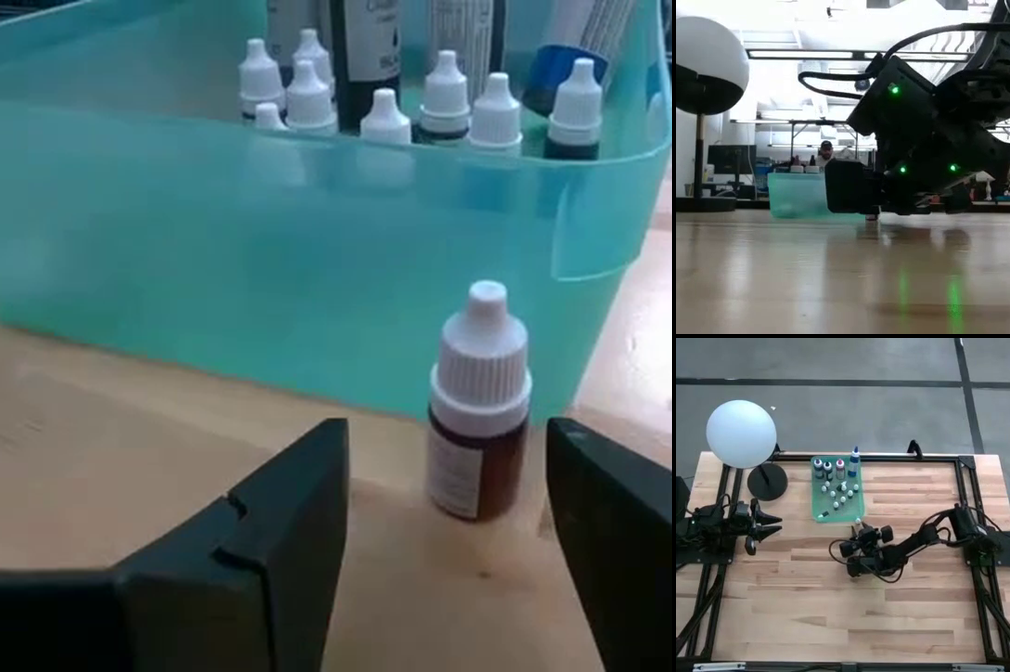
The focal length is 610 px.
Prompt: Lateral shift needed to align the end effector with the small brown food coloring bottle seen at 478,414 (centimetres)?
Response: 0.3 right

Prompt: The translucent green tray seen at 165,224 — left of the gripper or not?
Response: Yes.

Prompt: Give the vertical distance between the gripper's pointing direction and the small brown food coloring bottle seen at 478,414 in the hand-mounted camera view. [centimetres]
Response: 0.7 up

Prompt: How far forward of the tool tip is the translucent green tray seen at 165,224, along the tool axis (centimetres)?
Response: 3.7

